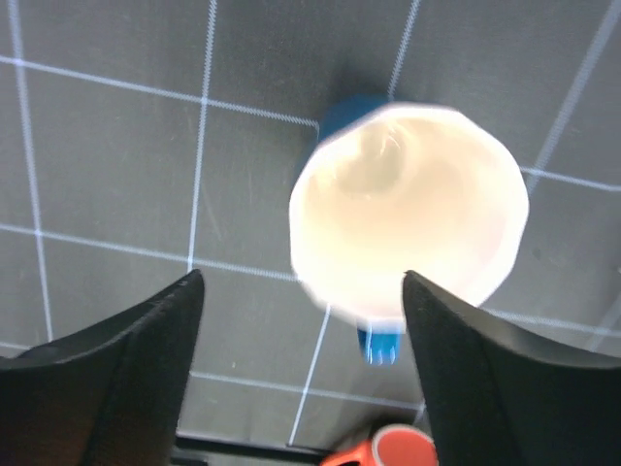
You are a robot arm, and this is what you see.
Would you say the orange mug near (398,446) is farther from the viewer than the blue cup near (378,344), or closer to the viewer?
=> farther
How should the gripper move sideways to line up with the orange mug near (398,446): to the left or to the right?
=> right
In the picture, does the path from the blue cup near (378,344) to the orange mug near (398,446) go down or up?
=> down
